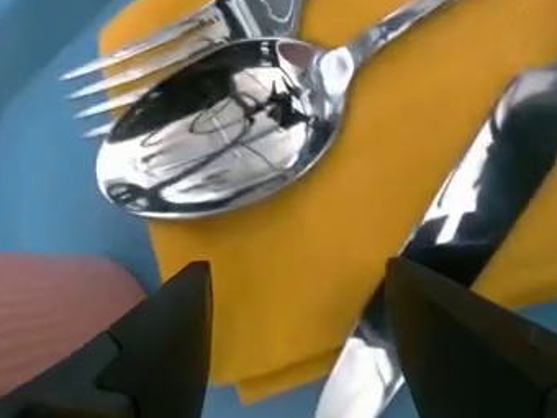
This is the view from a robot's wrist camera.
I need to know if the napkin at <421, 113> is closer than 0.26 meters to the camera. Yes
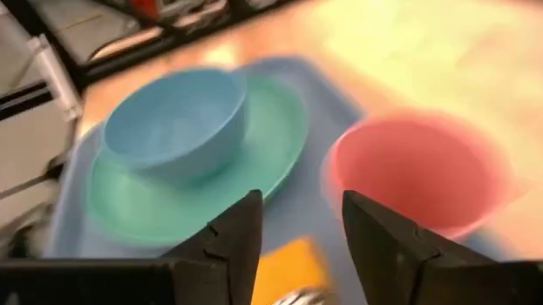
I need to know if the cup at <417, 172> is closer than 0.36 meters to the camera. Yes
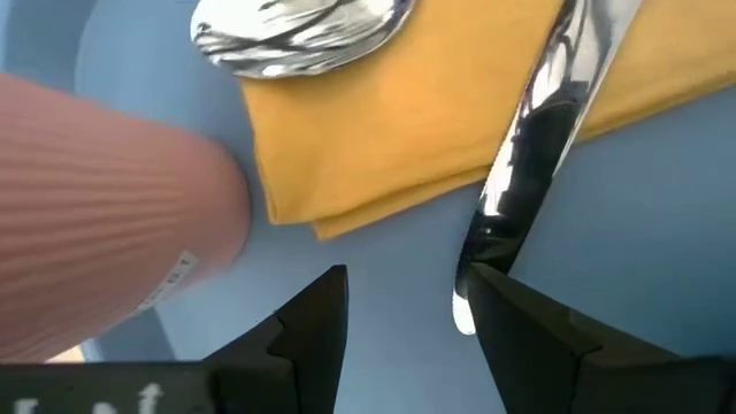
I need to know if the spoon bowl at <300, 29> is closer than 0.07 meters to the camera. No
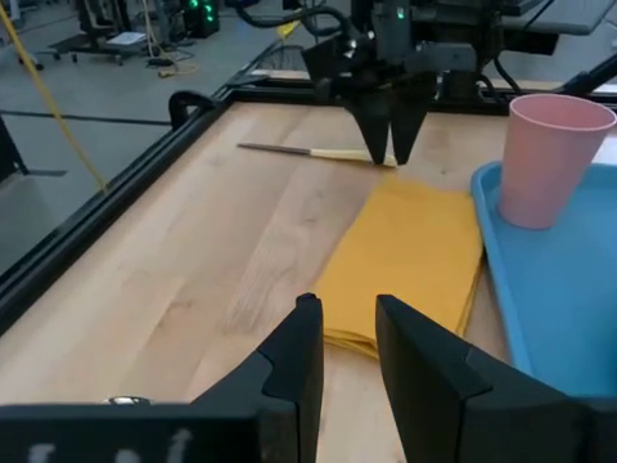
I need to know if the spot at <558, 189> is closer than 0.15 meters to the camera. No
